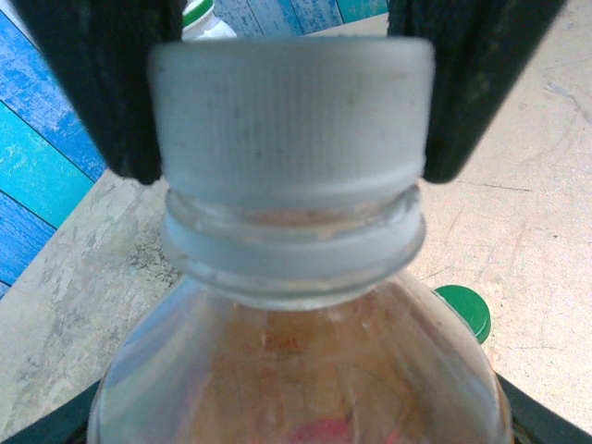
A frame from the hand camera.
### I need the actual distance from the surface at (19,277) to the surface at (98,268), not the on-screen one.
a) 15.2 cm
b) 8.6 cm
a

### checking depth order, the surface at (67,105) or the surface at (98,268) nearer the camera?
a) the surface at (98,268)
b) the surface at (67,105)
a

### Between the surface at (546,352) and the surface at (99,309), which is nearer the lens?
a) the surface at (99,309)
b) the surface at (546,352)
b

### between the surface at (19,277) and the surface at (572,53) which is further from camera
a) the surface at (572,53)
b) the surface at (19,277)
b

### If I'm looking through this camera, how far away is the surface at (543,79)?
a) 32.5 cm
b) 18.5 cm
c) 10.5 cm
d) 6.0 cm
a

